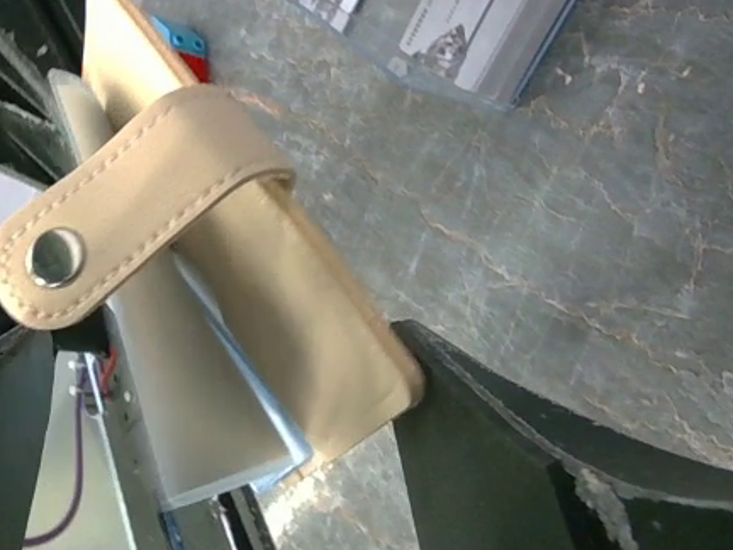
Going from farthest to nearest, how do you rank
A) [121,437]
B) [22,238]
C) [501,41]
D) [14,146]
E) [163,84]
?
[121,437], [501,41], [14,146], [163,84], [22,238]

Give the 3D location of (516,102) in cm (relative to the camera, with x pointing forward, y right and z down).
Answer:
(32.8, 6.2, -7.4)

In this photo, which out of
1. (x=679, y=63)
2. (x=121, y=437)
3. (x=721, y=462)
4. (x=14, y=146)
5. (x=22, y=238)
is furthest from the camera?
(x=121, y=437)

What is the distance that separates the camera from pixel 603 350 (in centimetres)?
28.9

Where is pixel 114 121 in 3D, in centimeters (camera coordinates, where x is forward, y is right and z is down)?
(15.8, -5.7, -3.5)

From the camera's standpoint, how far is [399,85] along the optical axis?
384 mm

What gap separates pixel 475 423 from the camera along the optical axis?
102 millimetres

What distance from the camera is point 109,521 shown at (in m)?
0.57

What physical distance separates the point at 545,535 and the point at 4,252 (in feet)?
0.28

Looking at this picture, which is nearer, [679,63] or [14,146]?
[14,146]

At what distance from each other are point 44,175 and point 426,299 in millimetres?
206

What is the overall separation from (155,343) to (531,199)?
0.736 ft

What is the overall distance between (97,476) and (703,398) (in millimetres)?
497

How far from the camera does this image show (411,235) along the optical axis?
0.37 metres

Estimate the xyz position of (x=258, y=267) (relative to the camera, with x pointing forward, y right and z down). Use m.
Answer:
(0.119, -0.018, -0.001)

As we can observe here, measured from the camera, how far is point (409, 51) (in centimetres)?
34.5

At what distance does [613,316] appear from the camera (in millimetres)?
287

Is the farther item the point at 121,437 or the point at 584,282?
the point at 121,437

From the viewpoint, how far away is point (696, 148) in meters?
0.27

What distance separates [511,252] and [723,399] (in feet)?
0.32

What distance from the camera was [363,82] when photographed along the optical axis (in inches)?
15.92

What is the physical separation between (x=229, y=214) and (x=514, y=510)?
60 mm

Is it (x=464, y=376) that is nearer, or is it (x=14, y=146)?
(x=464, y=376)
